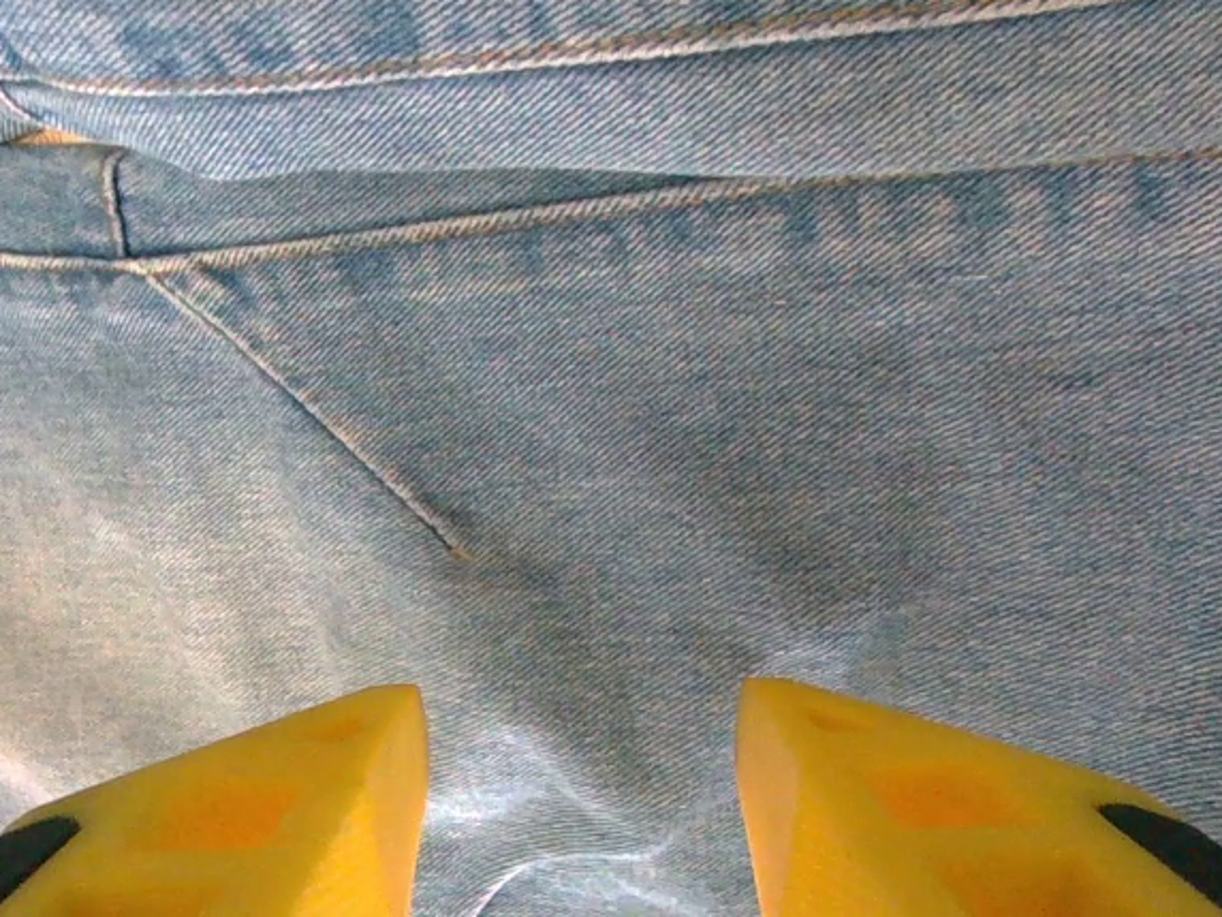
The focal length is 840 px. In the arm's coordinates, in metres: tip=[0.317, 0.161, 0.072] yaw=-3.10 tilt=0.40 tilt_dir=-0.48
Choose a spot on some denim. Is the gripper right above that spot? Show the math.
Denim: pixel (569, 313)
Where the gripper would land: (693, 526)
Offset right in the image ≈ -0.021 m
Offset up in the image ≈ 0.038 m
Image right, in the arm's axes = (cos(yaw), sin(yaw)) = (cos(-3.10), sin(-3.10)) = (-0.999, -0.042)
Image up, in the arm's axes = (-sin(yaw), cos(yaw)) = (0.042, -0.999)
Move = offset right × image right + offset up × image up = -0.021 × (-0.999, -0.042) + 0.038 × (0.042, -0.999) = (0.023, -0.037) m
New position = tip + move = (0.317, 0.161) + (0.023, -0.037) = (0.340, 0.124) m
Length of the move = √(0.023² + (-0.037)²) = 0.044 m
Lined up (within 0.02 m)? 0.044 ≥ 0.02, so no
